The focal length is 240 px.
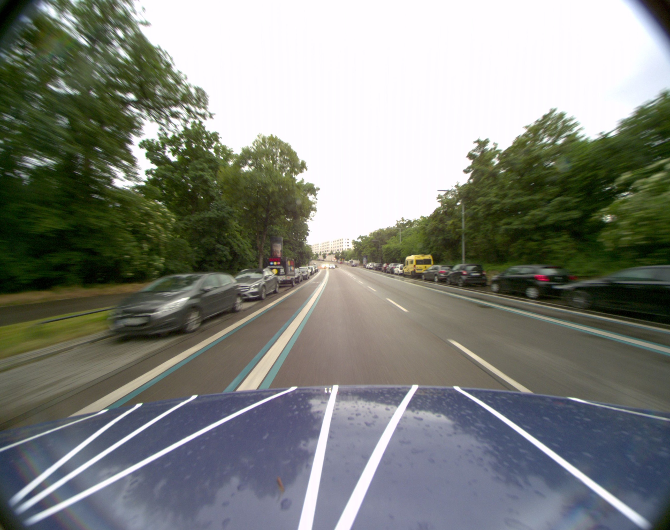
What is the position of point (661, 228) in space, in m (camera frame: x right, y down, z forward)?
(11.88, -1.41, 8.61)

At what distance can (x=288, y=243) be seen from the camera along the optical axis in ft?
186

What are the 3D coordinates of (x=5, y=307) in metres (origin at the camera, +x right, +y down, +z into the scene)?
(-11.64, 1.38, 8.27)

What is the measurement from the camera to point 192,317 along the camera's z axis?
573 centimetres

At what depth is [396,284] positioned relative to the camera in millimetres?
18030

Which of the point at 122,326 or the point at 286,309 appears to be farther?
the point at 286,309

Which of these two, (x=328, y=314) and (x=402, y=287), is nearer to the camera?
(x=328, y=314)

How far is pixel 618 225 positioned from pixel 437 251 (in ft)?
69.0

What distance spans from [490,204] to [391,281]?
9212 millimetres

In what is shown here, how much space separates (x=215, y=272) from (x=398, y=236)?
41.3 m

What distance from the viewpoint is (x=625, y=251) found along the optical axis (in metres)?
10.4

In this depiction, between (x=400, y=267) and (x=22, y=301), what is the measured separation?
102 feet

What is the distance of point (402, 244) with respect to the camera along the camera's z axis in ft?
116

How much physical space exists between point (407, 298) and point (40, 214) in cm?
1765

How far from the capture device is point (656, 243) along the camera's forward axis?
892 cm

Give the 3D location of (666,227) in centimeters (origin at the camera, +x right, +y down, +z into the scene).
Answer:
(1098, -134, 782)

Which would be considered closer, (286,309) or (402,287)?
(286,309)

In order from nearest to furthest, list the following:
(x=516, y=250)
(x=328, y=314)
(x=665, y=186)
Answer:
(x=328, y=314)
(x=665, y=186)
(x=516, y=250)

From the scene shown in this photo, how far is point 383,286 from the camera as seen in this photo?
1662 cm

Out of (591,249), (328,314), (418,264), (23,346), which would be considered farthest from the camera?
(418,264)

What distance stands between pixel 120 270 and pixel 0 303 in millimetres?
6036

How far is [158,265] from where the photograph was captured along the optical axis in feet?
46.9

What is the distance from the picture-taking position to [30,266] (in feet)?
30.6
